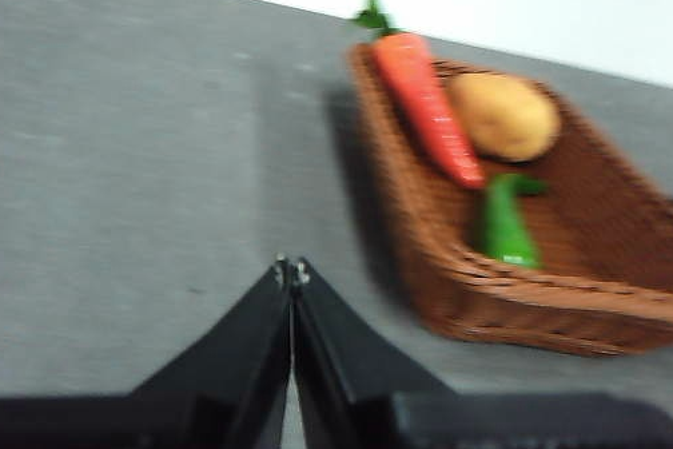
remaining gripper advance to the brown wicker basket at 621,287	13cm
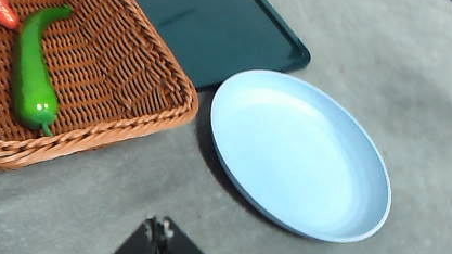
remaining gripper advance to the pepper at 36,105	23cm
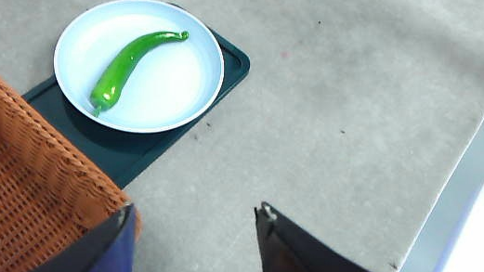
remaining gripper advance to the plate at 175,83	40cm
